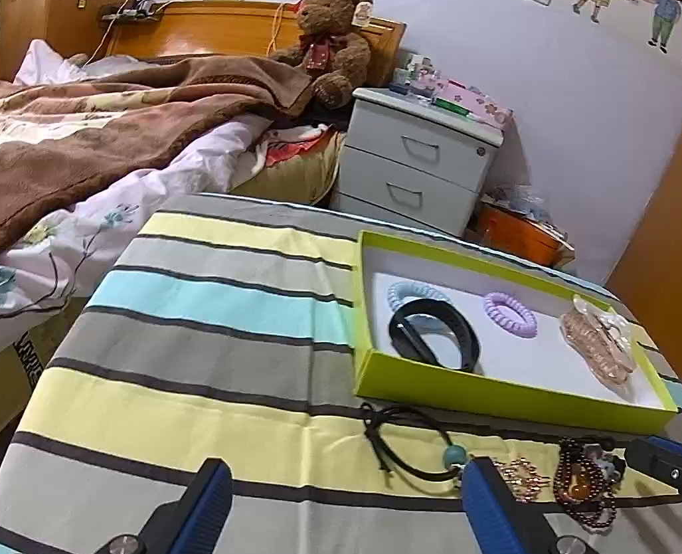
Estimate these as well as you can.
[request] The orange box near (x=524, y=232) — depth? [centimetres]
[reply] The depth is 124.0 cm.
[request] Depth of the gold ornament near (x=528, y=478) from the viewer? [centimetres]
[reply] I'd estimate 19.2 cm.
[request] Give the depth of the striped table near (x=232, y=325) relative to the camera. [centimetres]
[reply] Maybe 25.0 cm.
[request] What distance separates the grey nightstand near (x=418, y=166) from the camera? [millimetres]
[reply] Roughly 1053 mm from the viewpoint.
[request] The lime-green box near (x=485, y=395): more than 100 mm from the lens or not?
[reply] yes
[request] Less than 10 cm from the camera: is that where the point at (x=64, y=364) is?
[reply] no
